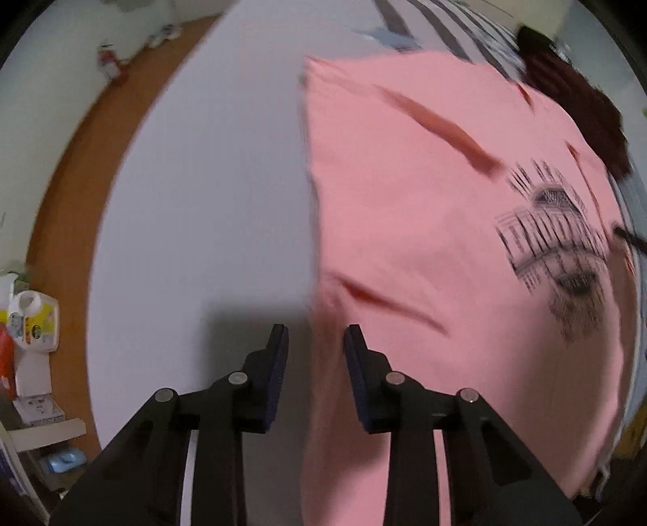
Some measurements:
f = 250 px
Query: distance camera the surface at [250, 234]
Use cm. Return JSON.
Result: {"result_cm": 13.8}
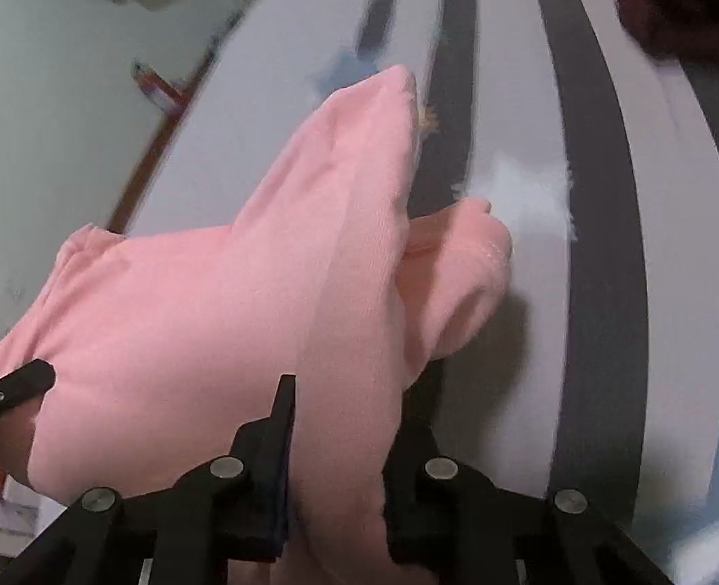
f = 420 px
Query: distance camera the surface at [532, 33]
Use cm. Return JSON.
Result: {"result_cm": 24.6}
